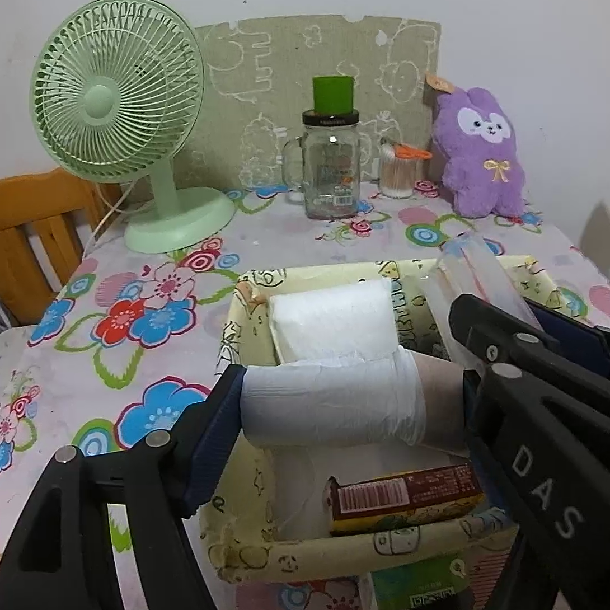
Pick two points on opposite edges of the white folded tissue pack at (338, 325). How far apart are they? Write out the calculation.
Actual span ~ 6.7 cm
Endpoints: (272, 335), (394, 317)
Span in pixels = sqrt((394 - 272)**2 + (335 - 317)**2) = 123 px
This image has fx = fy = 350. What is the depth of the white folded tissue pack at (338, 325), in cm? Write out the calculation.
Distance = focal length * actual span / span in pixels = 350 * 6.7 / 123 = 19.1 cm
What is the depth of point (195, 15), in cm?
36.1
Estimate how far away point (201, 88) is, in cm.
28.8
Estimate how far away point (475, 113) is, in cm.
44.7
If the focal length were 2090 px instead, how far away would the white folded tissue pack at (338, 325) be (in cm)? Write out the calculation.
Distance = focal length * actual span / span in pixels = 2090 * 6.7 / 123 = 113.8 cm
